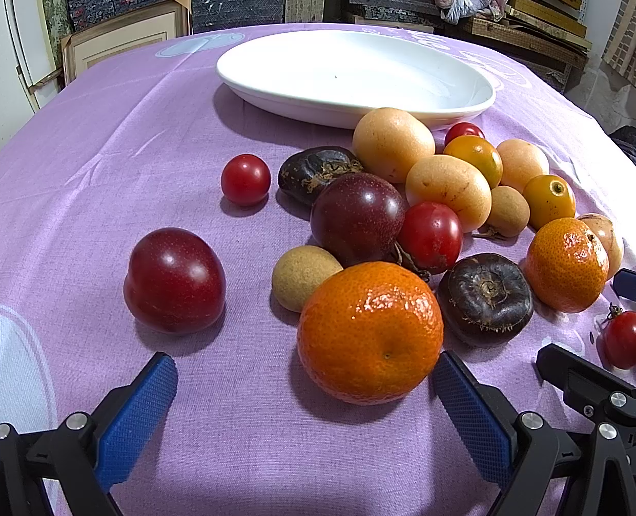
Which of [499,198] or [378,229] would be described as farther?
[499,198]

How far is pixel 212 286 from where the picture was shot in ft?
0.34

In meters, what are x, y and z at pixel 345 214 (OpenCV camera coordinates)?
(0.010, -0.016, 0.117)

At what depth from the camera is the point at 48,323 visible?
11.6 centimetres

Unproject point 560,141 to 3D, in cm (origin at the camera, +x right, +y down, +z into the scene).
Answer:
(27.7, -13.3, 26.2)

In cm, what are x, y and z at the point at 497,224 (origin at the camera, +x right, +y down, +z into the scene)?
(9.9, -1.9, 15.3)

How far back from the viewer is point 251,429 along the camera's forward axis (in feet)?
0.32

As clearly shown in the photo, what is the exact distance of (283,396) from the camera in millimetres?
107

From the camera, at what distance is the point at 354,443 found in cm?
9.7

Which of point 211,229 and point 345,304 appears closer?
point 345,304

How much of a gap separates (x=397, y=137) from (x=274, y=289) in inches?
3.88

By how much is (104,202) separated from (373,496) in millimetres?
216

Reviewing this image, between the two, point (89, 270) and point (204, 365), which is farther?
point (89, 270)

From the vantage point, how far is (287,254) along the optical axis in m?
0.12

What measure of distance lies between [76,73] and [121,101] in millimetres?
1255

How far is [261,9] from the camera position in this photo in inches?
39.16

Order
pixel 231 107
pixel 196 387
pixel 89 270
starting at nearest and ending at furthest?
1. pixel 196 387
2. pixel 89 270
3. pixel 231 107

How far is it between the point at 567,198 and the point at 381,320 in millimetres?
149

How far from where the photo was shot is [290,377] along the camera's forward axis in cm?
11.2

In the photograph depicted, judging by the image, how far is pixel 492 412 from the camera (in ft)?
0.23

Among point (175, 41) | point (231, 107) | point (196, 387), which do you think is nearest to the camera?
point (196, 387)

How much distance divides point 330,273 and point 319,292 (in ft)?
0.07
